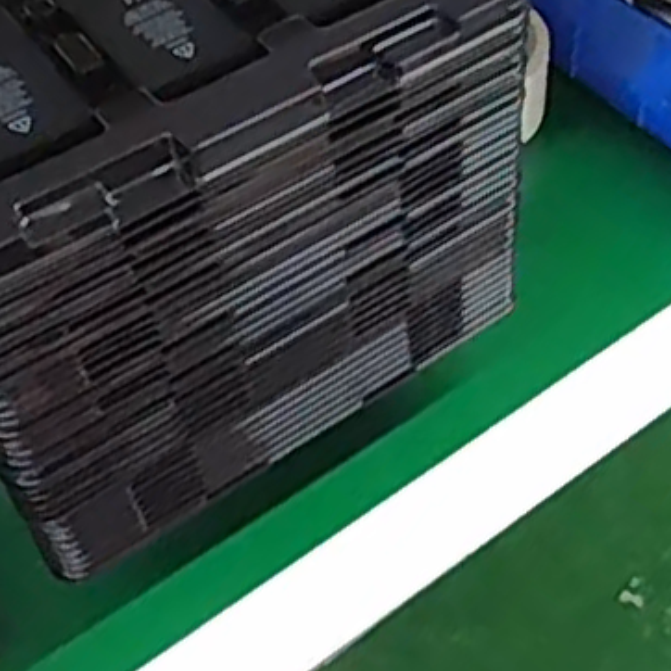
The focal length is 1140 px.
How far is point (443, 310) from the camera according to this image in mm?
470

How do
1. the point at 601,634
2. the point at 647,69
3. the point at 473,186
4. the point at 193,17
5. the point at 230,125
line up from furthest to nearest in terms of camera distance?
1. the point at 647,69
2. the point at 601,634
3. the point at 473,186
4. the point at 193,17
5. the point at 230,125

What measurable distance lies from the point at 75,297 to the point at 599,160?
1.258 ft

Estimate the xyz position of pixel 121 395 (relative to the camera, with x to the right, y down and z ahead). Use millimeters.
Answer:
(-72, 20, 388)

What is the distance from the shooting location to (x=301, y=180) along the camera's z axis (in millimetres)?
368

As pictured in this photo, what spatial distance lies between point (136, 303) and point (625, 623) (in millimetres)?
249

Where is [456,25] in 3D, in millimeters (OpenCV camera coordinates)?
(40, -101, 363)

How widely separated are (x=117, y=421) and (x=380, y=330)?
0.366ft

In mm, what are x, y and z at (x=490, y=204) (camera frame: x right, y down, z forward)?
(61, -52, 444)

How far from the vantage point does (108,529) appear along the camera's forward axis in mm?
426

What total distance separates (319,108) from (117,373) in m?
0.110

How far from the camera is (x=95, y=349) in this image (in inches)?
14.46

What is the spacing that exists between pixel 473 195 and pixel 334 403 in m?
0.101

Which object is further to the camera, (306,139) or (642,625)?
(642,625)

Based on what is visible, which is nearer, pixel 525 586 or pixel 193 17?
pixel 193 17

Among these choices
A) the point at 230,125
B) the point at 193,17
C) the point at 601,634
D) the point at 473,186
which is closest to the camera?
the point at 230,125

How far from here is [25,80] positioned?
36.7 cm

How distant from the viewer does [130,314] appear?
1.197 feet

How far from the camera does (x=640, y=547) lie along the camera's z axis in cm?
49.2

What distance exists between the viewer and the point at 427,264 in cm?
44.2

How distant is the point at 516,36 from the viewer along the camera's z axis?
1.245 feet

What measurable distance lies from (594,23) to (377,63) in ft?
1.023
